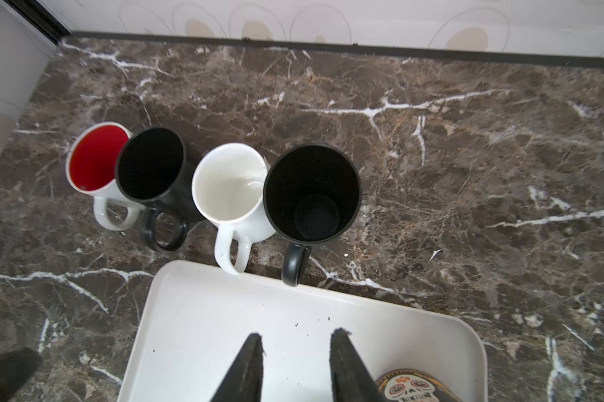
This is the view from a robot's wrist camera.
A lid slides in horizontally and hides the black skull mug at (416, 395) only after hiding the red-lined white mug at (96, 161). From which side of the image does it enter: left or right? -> Left
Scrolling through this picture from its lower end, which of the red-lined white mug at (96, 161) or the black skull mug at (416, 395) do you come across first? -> The black skull mug
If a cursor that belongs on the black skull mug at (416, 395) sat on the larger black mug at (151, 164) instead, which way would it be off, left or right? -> Left
